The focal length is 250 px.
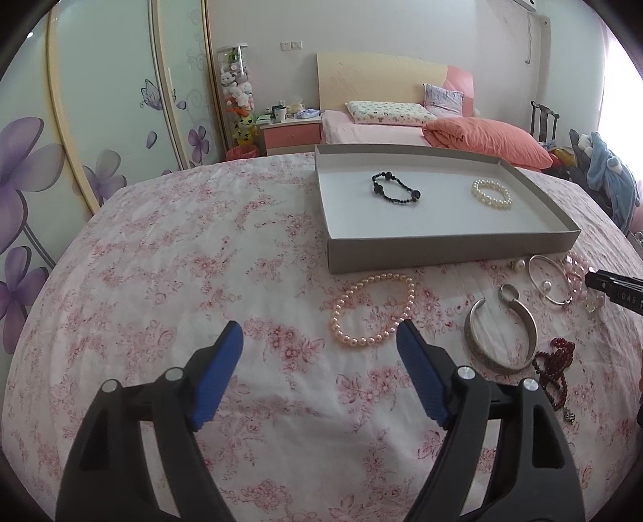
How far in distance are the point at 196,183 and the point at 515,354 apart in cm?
43.3

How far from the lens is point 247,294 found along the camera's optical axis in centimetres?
18.0

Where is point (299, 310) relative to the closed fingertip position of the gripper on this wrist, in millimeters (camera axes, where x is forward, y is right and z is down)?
(38, -14, -1)

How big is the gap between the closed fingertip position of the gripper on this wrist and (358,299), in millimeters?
52

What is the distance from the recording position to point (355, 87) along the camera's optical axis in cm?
166.3

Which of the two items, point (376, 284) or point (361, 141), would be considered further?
point (361, 141)

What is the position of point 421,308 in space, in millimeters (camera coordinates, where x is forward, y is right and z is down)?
(166, 72, 34)

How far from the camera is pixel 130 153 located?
781mm

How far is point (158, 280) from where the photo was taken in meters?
0.193

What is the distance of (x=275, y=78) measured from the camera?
1.619 meters

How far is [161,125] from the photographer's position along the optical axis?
0.986 metres

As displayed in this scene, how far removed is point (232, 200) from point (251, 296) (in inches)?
6.22

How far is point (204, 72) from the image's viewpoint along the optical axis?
1.353m

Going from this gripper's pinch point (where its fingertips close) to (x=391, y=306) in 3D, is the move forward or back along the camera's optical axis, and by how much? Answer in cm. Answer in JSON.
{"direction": "forward", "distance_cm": 3.8}

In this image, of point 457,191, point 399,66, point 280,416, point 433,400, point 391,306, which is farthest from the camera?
point 399,66

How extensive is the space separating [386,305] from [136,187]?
0.487 m

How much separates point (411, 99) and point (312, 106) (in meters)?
0.877

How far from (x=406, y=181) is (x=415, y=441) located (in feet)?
0.943

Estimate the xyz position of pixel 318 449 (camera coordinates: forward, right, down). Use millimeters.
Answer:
(104, -1, 99)

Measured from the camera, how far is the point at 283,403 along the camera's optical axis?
0.403 ft

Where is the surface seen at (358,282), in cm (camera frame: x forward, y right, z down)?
(18.1, 2.8, 1.5)

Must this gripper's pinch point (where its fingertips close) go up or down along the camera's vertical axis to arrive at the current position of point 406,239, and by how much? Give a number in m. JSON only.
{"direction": "up", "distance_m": 0.051}

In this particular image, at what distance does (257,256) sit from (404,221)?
146mm

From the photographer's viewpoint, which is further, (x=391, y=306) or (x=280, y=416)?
(x=391, y=306)

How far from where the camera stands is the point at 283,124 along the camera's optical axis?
162.9cm

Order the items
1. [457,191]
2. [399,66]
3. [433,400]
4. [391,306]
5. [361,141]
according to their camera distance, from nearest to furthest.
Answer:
[433,400] < [391,306] < [457,191] < [361,141] < [399,66]

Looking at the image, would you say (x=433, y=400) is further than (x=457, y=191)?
No
